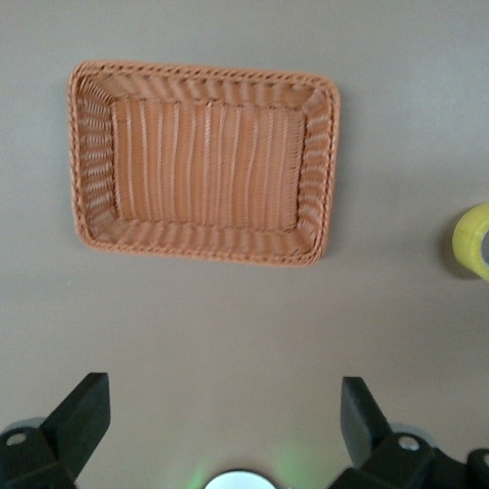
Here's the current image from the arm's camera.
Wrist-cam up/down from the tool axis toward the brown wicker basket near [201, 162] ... Up
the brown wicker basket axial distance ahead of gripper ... 0.416 metres
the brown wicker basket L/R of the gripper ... Left
